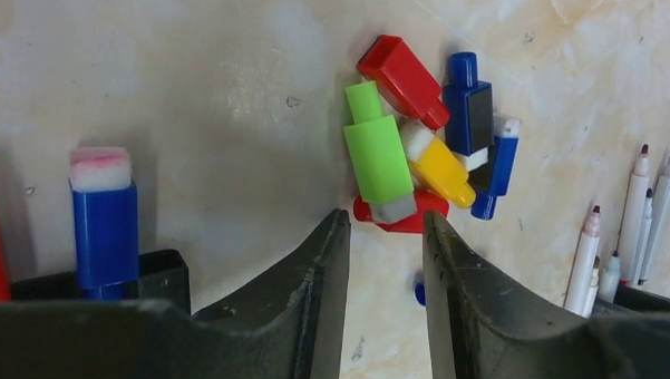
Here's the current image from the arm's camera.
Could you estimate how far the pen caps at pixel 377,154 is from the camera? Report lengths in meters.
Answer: Roughly 0.138 m from the viewpoint.
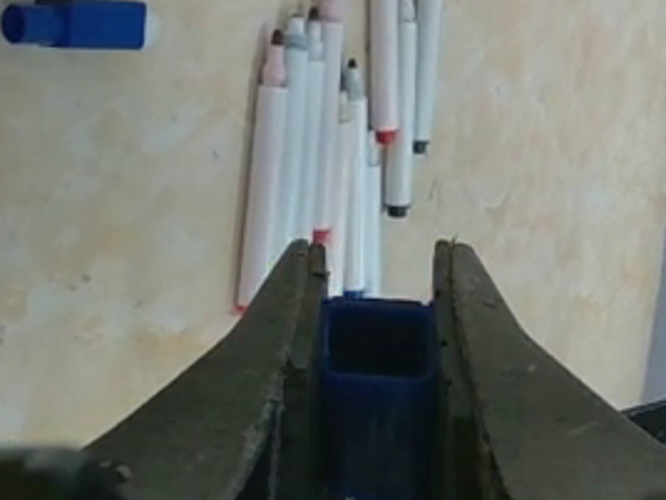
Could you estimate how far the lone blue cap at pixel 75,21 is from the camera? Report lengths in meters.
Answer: Roughly 0.240 m from the viewpoint.
